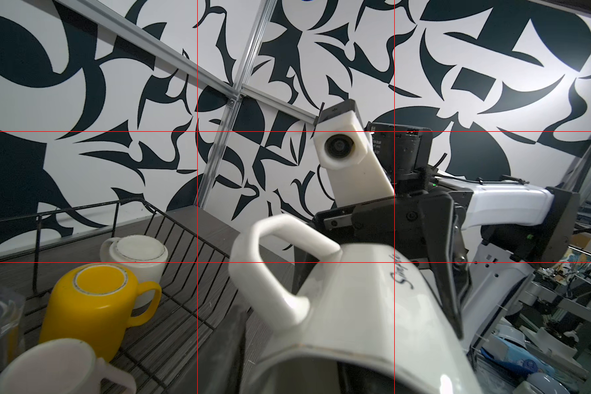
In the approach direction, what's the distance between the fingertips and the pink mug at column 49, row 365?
For the fingertips to be even with the pink mug at column 49, row 365, the arm must advance 0.038 m.
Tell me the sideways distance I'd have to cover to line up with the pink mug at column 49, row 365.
The side offset from the fingertips to the pink mug at column 49, row 365 works out to 0.185 m to the left.
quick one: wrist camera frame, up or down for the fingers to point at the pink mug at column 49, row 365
In my own camera frame, to point at the pink mug at column 49, row 365 I have to go down.
